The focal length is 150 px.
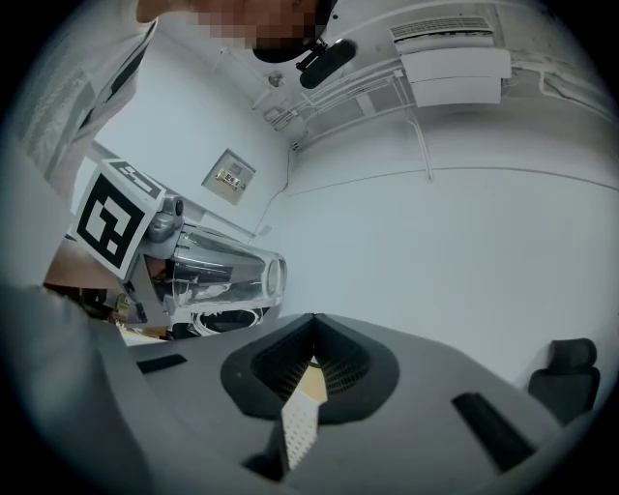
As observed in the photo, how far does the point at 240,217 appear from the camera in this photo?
5.416 feet

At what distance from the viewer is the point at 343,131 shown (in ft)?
5.34

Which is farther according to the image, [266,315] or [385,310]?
[266,315]

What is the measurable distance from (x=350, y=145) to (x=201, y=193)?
1734mm

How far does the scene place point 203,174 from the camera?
4.209 ft

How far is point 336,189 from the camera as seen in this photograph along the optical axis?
135.2 cm

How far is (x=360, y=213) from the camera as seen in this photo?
1080 mm

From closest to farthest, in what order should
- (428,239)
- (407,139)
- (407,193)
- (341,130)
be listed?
(428,239), (407,193), (407,139), (341,130)

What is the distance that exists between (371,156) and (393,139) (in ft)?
0.92

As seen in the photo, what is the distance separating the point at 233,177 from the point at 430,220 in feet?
6.40

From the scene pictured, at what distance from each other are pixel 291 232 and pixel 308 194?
0.47m

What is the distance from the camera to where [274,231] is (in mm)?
1731

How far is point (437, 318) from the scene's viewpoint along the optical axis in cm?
54.1

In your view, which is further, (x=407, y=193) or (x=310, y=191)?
(x=310, y=191)

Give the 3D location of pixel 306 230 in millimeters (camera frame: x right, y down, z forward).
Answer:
(-48, -137, 1388)

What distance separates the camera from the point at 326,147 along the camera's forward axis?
1.74 m

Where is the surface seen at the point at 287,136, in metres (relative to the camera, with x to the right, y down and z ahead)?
(-0.359, -1.665, 1.935)

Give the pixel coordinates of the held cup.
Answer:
(222, 276)
